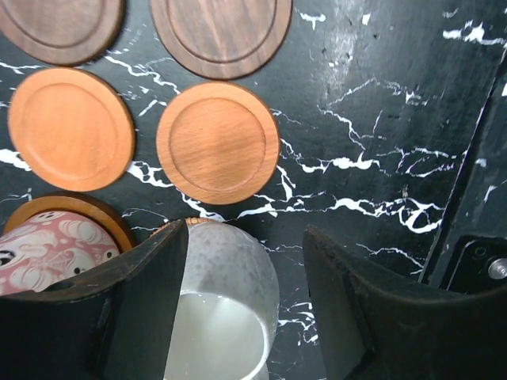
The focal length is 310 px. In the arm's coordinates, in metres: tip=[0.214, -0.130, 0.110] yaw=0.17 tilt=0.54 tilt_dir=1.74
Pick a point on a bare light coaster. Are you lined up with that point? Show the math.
Bare light coaster: pixel (218, 142)
Where the gripper would land: (245, 179)
Gap right in the picture: about -0.020 m
Gap up in the picture: about 0.028 m
Picture right, in the arm's axes = (cos(yaw), sin(yaw)) = (cos(0.17), sin(0.17)) = (0.986, 0.169)
Picture up, in the arm's axes = (-sin(yaw), cos(yaw)) = (-0.169, 0.986)
Move = gap right * picture right + gap up * picture up = -0.020 * (0.986, 0.169) + 0.028 * (-0.169, 0.986) = (-0.024, 0.024) m
Goal = tip + move = (0.214, -0.130) + (-0.024, 0.024) = (0.190, -0.106) m
Length of the move = sqrt((-0.024)^2 + 0.024^2) = 0.034 m
Lined up (within 0.02 m)? 0.034 >= 0.02, so no
